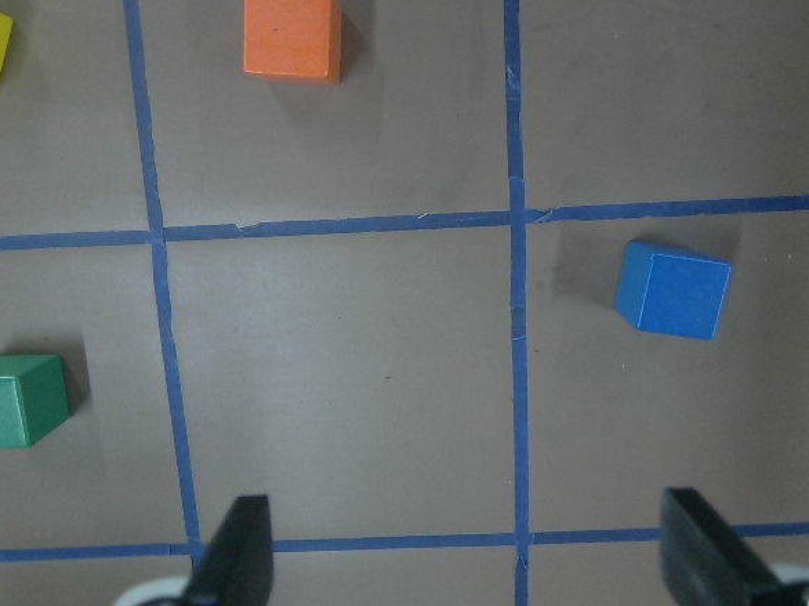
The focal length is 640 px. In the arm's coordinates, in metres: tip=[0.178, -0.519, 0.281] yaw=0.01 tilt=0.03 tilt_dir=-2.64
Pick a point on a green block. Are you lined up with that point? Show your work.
Green block: at (17, 391)
Where the gripper would land: (442, 306)
Offset right in the picture ~ -0.273 m
Offset up in the picture ~ -0.041 m
Picture right, in the arm's axes = (cos(yaw), sin(yaw)) = (cos(0.01), sin(0.01)) = (1.000, 0.010)
Picture up, in the arm's axes = (-sin(yaw), cos(yaw)) = (-0.010, 1.000)
Move = offset right * picture right + offset up * picture up = -0.273 * (1.000, 0.010) + (-0.041) * (-0.010, 1.000) = (-0.273, -0.044) m
Target = tip + move = (0.178, -0.519) + (-0.273, -0.044) = (-0.095, -0.563) m
Length of the move = sqrt((-0.273)**2 + (-0.044)**2) = 0.277 m
Lined up (within 0.02 m)? 0.277 >= 0.02, so no
